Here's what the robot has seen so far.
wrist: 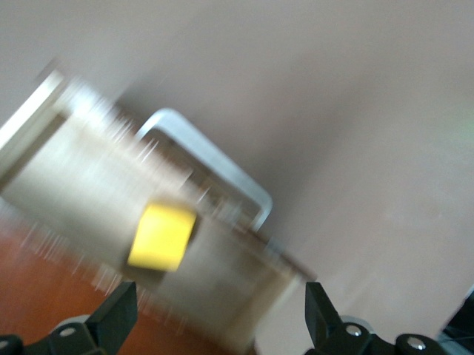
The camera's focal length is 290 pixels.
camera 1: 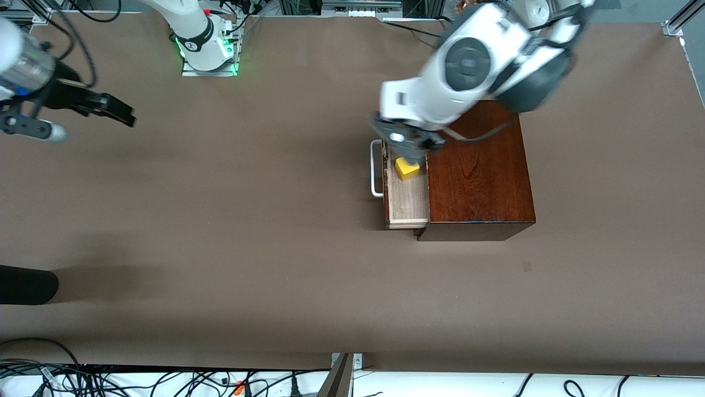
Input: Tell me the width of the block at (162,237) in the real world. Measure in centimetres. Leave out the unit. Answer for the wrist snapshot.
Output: 5.6
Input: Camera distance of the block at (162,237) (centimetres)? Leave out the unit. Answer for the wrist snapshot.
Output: 30.4
